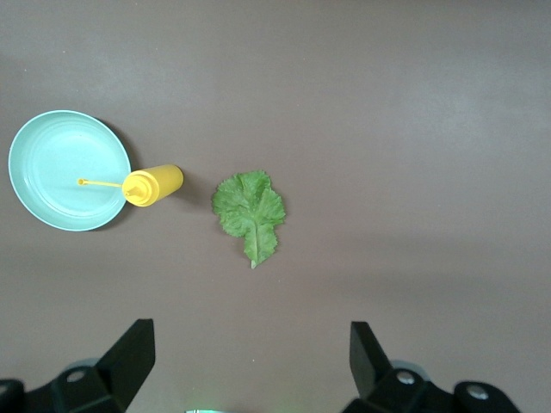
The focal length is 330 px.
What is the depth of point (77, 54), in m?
0.532
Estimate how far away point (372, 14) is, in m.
0.527
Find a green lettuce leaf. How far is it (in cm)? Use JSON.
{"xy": [250, 208], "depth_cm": 57.2}
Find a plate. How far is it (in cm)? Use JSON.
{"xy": [62, 146], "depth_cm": 55.4}
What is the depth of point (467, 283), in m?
0.616
